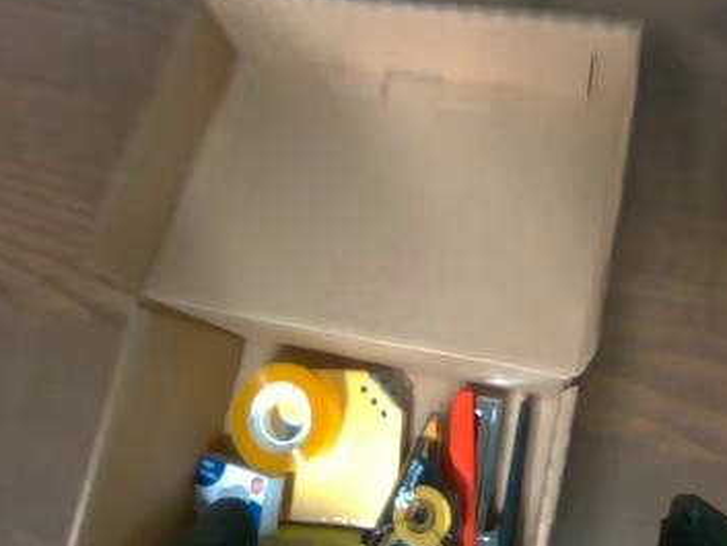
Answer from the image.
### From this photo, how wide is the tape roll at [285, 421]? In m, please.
~0.056 m

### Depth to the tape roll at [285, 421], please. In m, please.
~0.350 m

